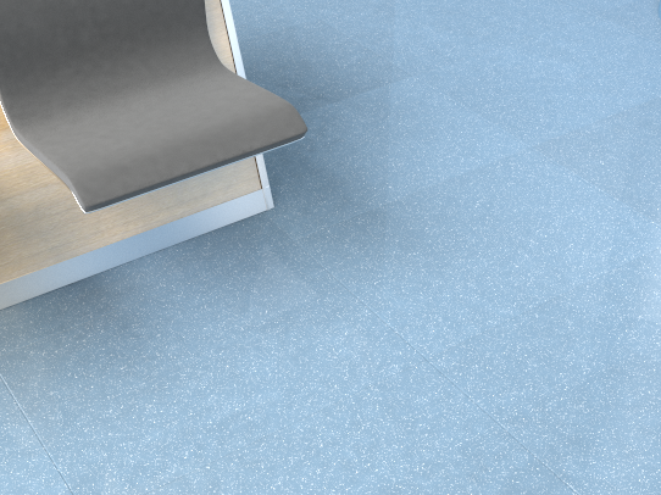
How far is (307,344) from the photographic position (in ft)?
7.29

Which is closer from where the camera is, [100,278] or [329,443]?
[329,443]

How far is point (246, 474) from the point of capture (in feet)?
6.36

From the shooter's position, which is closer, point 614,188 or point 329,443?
point 329,443

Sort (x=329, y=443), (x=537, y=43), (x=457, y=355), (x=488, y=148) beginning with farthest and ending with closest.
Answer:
(x=537, y=43) > (x=488, y=148) > (x=457, y=355) > (x=329, y=443)

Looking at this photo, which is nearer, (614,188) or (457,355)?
(457,355)

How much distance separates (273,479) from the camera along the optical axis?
193 centimetres

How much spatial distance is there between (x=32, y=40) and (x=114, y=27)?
0.60ft

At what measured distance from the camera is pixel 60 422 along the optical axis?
80.1 inches

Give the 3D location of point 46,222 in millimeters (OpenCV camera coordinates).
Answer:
(-617, -54, 2323)

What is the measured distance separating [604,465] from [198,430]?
740 mm

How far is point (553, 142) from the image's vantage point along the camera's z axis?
2.88 metres

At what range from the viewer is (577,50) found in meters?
3.31

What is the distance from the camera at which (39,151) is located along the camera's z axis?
208 centimetres

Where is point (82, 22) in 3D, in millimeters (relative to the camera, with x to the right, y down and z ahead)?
(-517, -469, 2221)

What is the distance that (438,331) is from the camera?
2.26 metres

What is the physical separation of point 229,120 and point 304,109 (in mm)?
893

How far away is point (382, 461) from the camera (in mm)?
1970

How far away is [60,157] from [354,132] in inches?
41.8

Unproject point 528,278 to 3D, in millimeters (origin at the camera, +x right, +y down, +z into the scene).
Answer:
(434, 68, 2405)

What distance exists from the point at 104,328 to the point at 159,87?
53cm

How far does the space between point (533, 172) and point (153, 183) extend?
1.13 metres

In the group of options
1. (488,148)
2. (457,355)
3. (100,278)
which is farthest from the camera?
(488,148)
